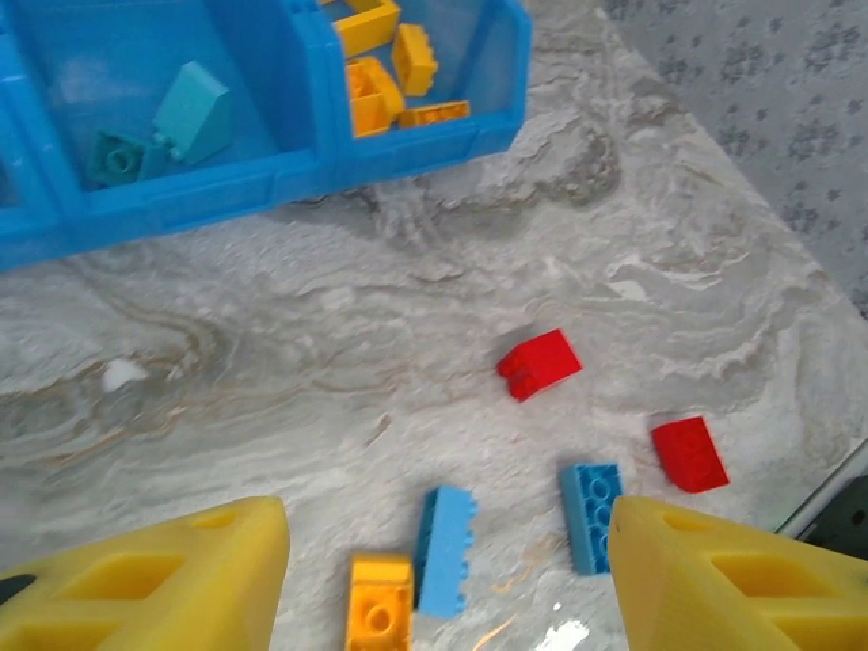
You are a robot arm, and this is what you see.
Operator: If the robot turns its camera a little to the left, does the blue tray near (88, 67) move toward the middle of the view?
A. no
B. yes
Robot: B.
Operator: In a horizontally flipped, selfie-style version of this photo, is the blue tray near (88, 67) on the right or left?
A. left
B. right
Robot: B.
Operator: Which direction in the camera image, left or right, would you advise sending the gripper so it ends up nearer the light blue brick near (589, 487)?
A. left
B. right
Robot: B.
